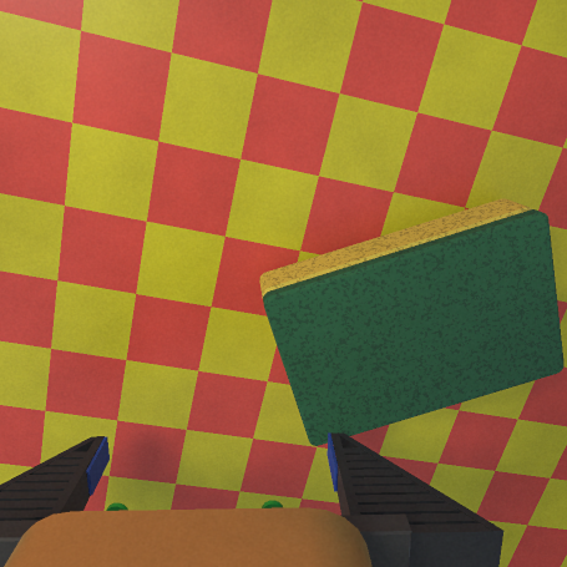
sideways and up-down gripper shift to the sponge:
Right: 0.063 m, then up: 0.042 m
the surface at column 106, row 128 forward offset from the gripper tips along the gripper's axis:
0.017 m
the surface at column 106, row 128 left or right of hand:
Left
the surface at column 181, row 362 forward offset from the gripper tips along the gripper's axis:
0.025 m
the surface at column 181, row 362 in-plane end effector correction:
Left: 0.015 m, then up: 0.018 m
the sponge depth from viewpoint:
0.153 m
